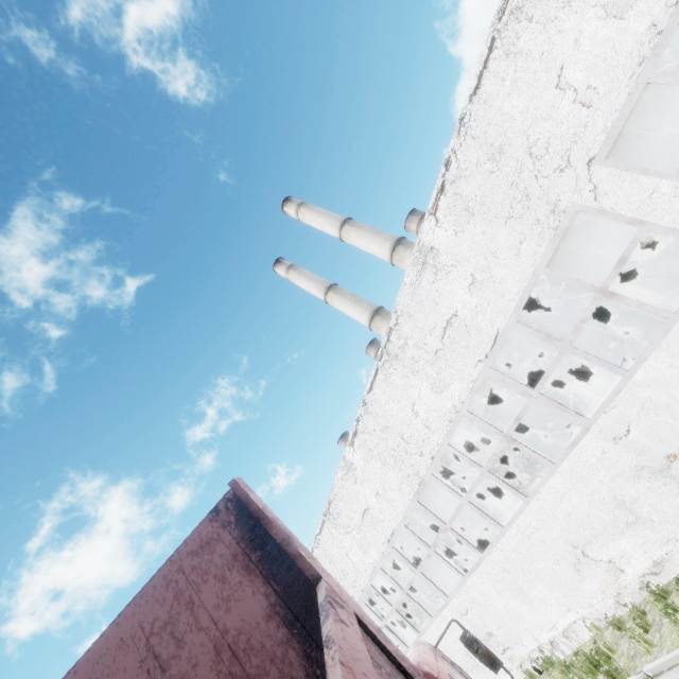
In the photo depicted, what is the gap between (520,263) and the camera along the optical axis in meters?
7.35

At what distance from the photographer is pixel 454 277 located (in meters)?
8.30

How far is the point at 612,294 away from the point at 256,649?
7803 mm

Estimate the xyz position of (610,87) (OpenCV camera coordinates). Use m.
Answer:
(4.65, -4.33, 5.83)

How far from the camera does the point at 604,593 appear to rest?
8.03 meters

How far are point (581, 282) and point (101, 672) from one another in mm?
8667

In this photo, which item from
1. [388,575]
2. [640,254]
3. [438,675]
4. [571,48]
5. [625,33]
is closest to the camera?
[438,675]

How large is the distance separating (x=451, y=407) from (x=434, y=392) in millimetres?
607

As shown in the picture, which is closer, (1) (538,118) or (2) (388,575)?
(1) (538,118)

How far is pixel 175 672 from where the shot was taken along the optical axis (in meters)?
2.42

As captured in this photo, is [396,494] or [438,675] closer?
[438,675]

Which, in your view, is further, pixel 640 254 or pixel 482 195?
pixel 640 254

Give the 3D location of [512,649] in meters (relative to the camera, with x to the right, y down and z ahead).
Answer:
(5.13, 9.18, 10.05)

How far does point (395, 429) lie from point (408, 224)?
75051 mm

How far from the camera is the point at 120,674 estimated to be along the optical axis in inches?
97.8

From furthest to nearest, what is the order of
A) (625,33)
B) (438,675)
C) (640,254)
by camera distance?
(640,254), (625,33), (438,675)

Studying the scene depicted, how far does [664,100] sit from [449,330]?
1719 centimetres

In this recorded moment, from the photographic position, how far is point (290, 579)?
8.50 ft

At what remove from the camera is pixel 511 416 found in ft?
86.9

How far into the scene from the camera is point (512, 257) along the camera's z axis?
292 inches

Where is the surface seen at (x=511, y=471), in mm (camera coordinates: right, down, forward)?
(9093, 6967, 17906)

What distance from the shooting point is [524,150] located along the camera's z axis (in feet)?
22.3

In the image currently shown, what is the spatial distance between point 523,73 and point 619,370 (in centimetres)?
608
